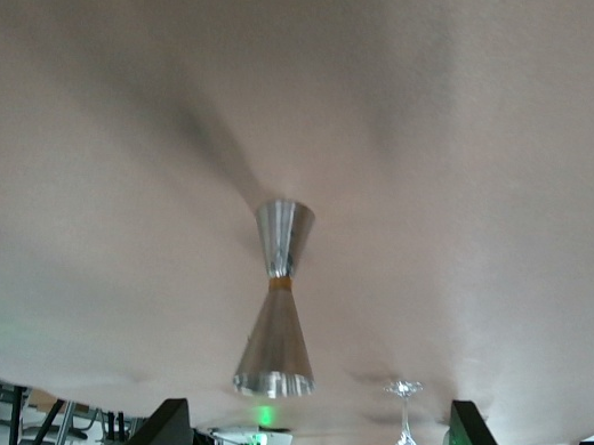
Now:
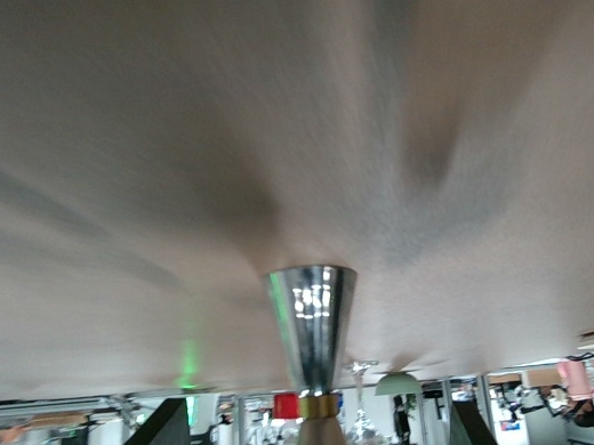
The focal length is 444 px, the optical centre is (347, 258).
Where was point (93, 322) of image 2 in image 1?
[167, 267]
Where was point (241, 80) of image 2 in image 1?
[196, 68]
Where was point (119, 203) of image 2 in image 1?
[166, 141]
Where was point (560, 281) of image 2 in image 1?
[476, 231]
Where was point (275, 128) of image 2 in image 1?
[216, 90]
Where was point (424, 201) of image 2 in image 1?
[309, 137]
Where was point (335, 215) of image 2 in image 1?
[268, 149]
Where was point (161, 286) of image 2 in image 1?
[199, 222]
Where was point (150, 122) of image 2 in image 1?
[170, 90]
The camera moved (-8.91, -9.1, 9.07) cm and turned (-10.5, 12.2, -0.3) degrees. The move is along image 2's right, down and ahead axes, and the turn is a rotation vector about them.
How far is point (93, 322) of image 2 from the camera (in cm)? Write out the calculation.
Same point in image 1: (167, 267)
Lens distortion: small
With the camera's turn undone = (167, 267) rotated by (10.5, -12.2, 0.3) degrees = (41, 179)
Shift in y = 179 - 322 = -143 px
Pixels from centre = 179 - 258 = -79 px
Depth = (focal length · move down - pixels from centre · move ahead) / shift = (444 · (-9.1) - (-79) · 9.07) / (-143) = (-4040.4 - (-716.53)) / (-143) = -3323.87 / (-143) = 23.2 cm
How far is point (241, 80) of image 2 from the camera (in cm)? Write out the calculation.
Same point in image 1: (196, 68)
Lens distortion: small
With the camera's turn undone = (196, 68) rotated by (10.5, -12.2, 0.3) degrees = (56, -69)
Shift in x = 56 - 241 = -185 px
Pixels from centre = 56 - 347 = -291 px
Depth = (focal length · move right - pixels from centre · move ahead) / shift = (444 · (-8.91) - (-291) · 9.07) / (-185) = (-3956.04 - (-2639.37)) / (-185) = -1316.67 / (-185) = 7.1 cm
